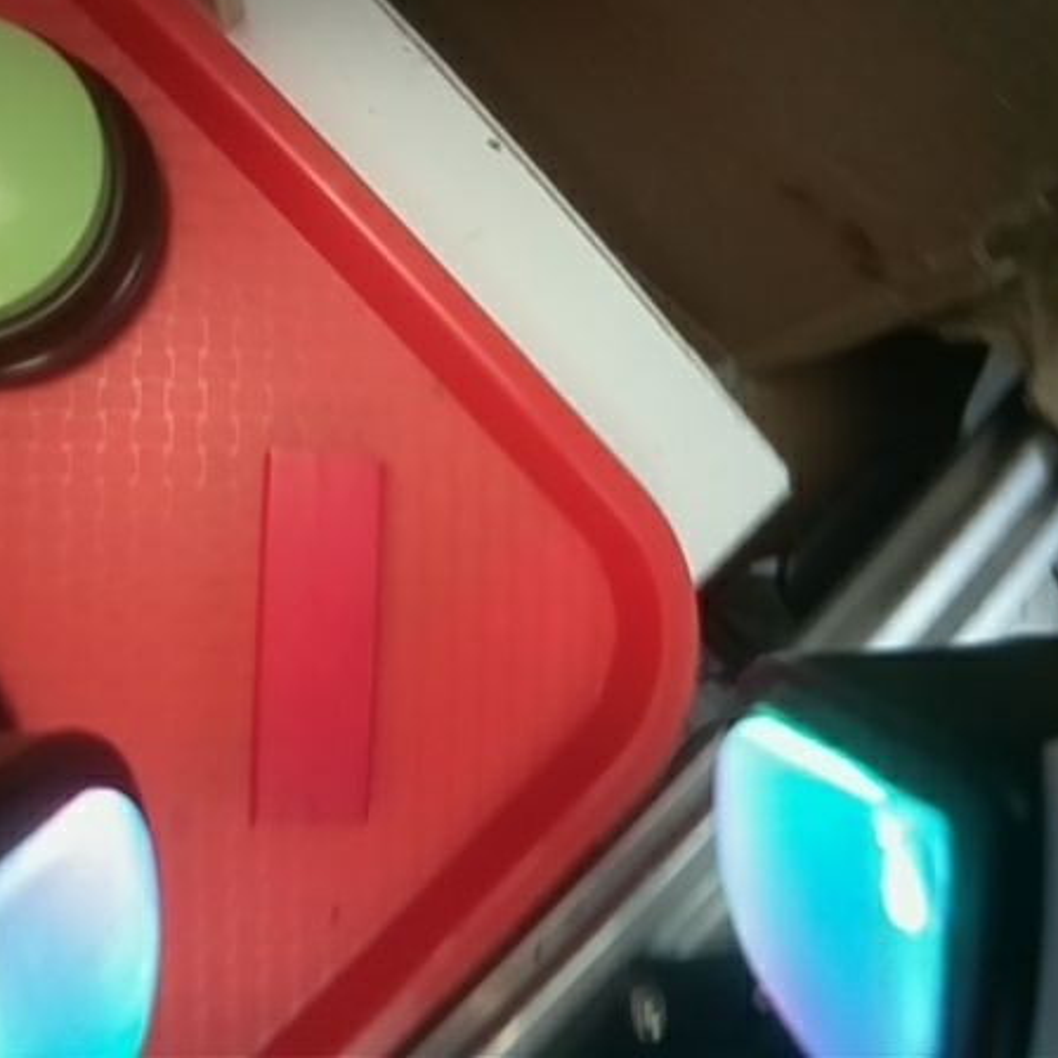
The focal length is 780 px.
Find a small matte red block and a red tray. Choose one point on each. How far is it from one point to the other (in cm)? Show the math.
Small matte red block: pixel (322, 516), depth ≈ 20.6 cm
Red tray: pixel (69, 520), depth ≈ 20.1 cm
Difference across the image ≈ 6.6 cm
Depth difference = 20.6 - 20.1 = 0.5 cm
Total distance = √(difference across the image² + depth difference²) = √(6.6² + 0.5²) = 6.6 cm
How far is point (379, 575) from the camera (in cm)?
21.2
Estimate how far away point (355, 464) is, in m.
0.21
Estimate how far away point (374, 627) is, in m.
0.21
